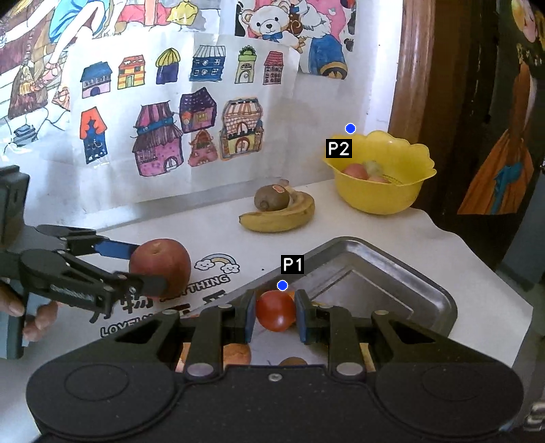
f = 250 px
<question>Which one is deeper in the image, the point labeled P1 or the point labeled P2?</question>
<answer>The point labeled P2</answer>
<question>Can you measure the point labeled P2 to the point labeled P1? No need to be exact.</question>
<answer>412 mm</answer>
